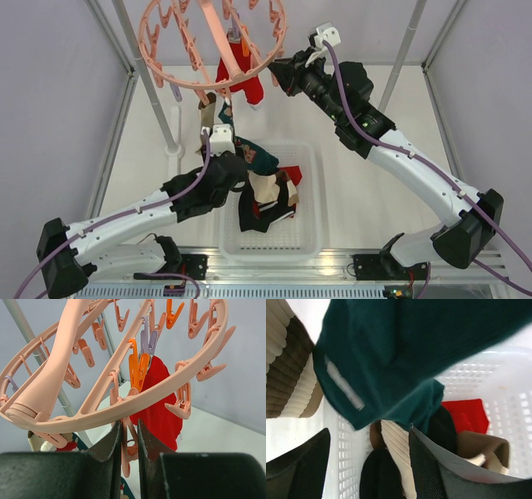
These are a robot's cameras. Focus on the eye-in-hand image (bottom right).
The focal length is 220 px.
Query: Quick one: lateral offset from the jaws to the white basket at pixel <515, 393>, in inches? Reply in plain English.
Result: The lateral shift required before the jaws line up with the white basket at pixel <515, 393> is 7.6 in to the right.
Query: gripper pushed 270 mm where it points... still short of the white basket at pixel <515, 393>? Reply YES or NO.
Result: NO
